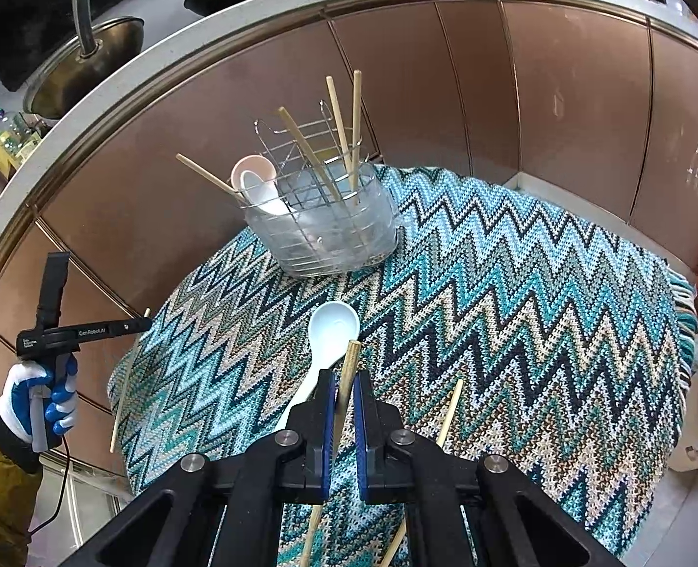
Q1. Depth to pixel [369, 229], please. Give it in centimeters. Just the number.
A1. 28.3

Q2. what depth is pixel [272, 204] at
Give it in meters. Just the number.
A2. 0.267

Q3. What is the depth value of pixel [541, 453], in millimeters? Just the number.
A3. 154

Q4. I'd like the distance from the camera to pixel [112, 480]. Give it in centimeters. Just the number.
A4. 48.8

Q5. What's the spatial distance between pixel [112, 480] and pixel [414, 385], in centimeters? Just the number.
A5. 85.9

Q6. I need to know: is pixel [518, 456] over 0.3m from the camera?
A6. No.

